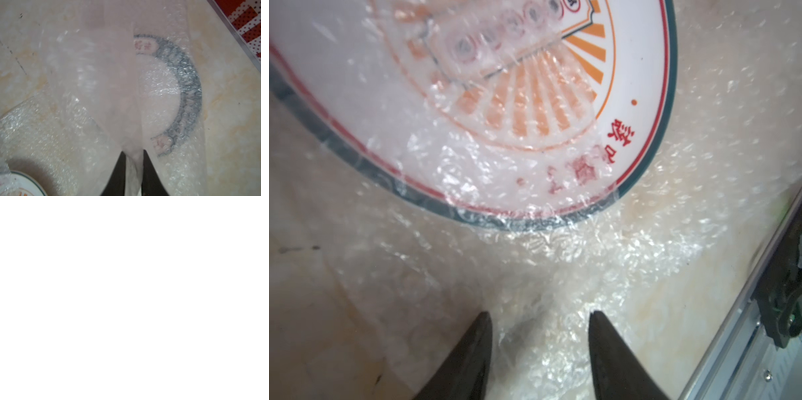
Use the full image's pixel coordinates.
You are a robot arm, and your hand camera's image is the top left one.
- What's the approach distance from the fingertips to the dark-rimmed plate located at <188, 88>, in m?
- Around 0.101 metres forward.
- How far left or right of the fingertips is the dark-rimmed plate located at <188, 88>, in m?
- About 0.090 metres right, I think.
